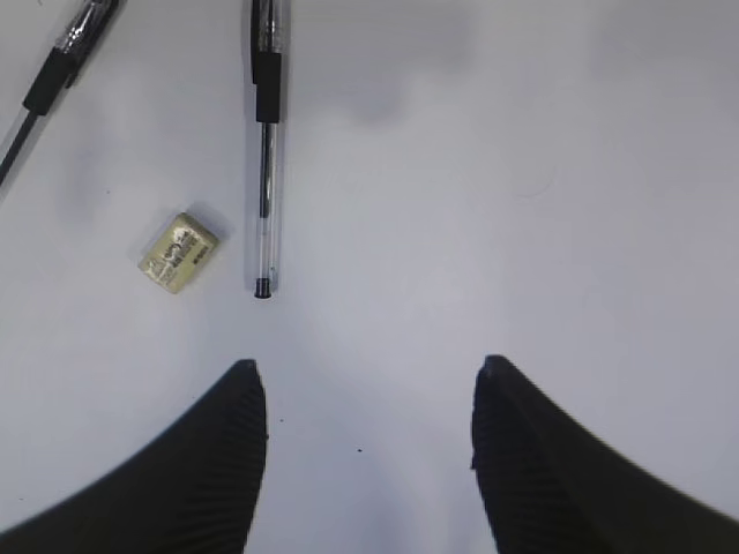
**Does the point at 484,382 lie farther from the camera than the eraser at 178,251?
Options: No | Yes**
No

**Find the real distance, not the image one, between the eraser at 178,251 and the point at 412,217.
Options: 29.6cm | 6.7cm | 18.0cm | 11.0cm**
11.0cm

**What's the distance to the point at 412,217 from the camera position?
Options: 26.9cm | 14.8cm | 8.1cm**
26.9cm

**Determine the additional camera distance of the point at 143,386 over the point at 613,481.
Options: 21.8cm | 39.6cm | 12.0cm**
21.8cm

**Would the point at 238,345 be more than 50cm from the camera in this shot?
Options: Yes | No**
No

**How far does the camera sit from the point at 68,252?
Options: 55.1cm | 27.5cm**
27.5cm

**From where this photo was taken, how far away is the point at 386,420?
Options: 9.6cm | 29.5cm | 16.8cm**
29.5cm

**I'd like to know the distance between the point at 238,345 and the point at 68,252.
Options: 5.1cm | 9.2cm | 2.9cm**
9.2cm

